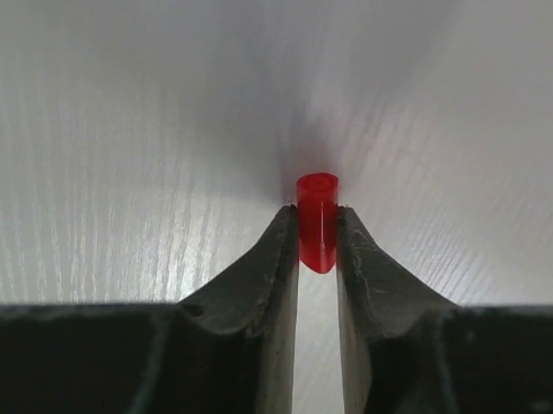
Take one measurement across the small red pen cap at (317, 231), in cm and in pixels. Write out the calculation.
Actual size ≈ 3.1 cm
Opposite edges: (317, 173), (317, 272)
Size in pixels = 272 − 173 = 99 px
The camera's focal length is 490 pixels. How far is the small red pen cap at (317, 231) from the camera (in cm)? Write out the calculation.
Distance from the camera = focal length × actual size ÷ size in pixels = 490 × 3.1 ÷ 99 = 15.3 cm
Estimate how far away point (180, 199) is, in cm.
14.9
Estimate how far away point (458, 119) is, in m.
0.149
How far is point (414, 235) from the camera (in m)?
0.174
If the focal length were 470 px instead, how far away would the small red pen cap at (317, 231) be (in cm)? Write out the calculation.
Distance from the camera = focal length × actual size ÷ size in pixels = 470 × 3.1 ÷ 99 = 14.7 cm
